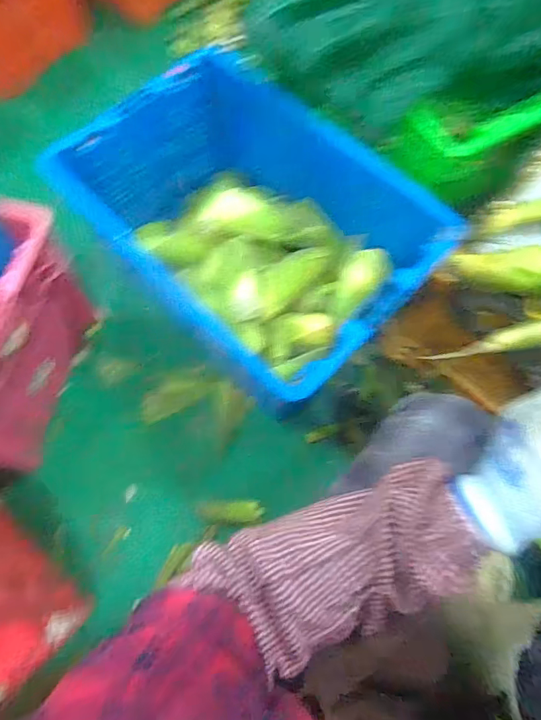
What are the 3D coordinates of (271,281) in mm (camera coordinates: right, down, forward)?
(2, -134, 741)

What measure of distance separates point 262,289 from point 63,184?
0.414 metres

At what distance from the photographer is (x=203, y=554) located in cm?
35.9

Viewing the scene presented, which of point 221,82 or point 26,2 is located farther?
point 26,2

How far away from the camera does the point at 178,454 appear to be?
0.858 meters

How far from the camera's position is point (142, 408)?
2.896 ft

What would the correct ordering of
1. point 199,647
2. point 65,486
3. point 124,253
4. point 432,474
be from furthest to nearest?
point 124,253, point 65,486, point 432,474, point 199,647

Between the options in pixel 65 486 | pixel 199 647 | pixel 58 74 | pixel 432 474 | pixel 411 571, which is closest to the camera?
pixel 199 647

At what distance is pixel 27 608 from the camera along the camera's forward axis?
28.65 inches

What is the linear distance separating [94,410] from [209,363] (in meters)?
0.245

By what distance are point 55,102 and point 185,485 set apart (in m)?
1.152

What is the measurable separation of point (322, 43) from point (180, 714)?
3.141ft

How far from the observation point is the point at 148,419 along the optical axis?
0.876m

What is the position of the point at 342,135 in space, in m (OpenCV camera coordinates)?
(0.144, -0.451, 0.867)

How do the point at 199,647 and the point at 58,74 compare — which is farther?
the point at 58,74

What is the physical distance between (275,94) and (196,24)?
1.896ft

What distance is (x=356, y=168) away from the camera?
88.7 cm

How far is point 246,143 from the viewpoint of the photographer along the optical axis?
928mm

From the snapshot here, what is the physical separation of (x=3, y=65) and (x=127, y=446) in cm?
105.7

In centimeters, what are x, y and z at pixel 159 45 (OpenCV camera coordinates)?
(-32.0, -90.4, 124.5)

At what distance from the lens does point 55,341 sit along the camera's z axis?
2.769 ft

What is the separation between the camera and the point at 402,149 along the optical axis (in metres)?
0.806

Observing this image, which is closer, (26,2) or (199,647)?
(199,647)
